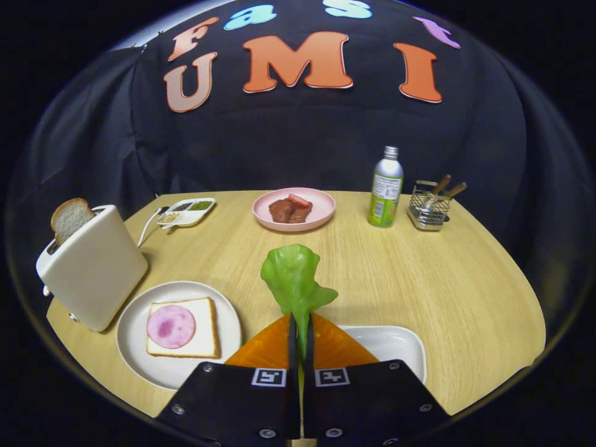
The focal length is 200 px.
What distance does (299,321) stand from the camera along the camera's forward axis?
124 mm

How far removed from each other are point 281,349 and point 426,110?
0.760 metres

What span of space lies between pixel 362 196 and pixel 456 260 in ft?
1.207

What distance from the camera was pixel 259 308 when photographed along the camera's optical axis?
26.1 centimetres

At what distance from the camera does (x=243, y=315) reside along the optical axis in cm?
24.9

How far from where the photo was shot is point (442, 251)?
1.144 feet

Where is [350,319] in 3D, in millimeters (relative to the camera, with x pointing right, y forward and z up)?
(69, 235, -145)

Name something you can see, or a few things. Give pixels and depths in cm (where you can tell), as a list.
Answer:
- pink plate (324, 212)
- worktop (446, 285): 26.2 cm
- wire basket (428, 208)
- white toaster (98, 267)
- greens (294, 279)
- bottle (385, 186): 38.3 cm

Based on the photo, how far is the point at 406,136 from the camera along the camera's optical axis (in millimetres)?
547

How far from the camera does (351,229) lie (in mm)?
450

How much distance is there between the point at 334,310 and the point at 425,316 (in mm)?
137

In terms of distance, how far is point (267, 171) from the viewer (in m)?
0.738

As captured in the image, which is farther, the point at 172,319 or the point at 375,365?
the point at 172,319

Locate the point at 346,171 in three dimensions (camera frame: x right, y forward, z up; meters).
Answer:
(0.167, 0.671, 0.210)

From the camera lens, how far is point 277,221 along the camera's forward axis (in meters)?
0.450

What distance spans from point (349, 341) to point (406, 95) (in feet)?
2.396

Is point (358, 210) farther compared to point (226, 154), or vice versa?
point (226, 154)

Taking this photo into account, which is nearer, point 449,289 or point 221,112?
point 449,289
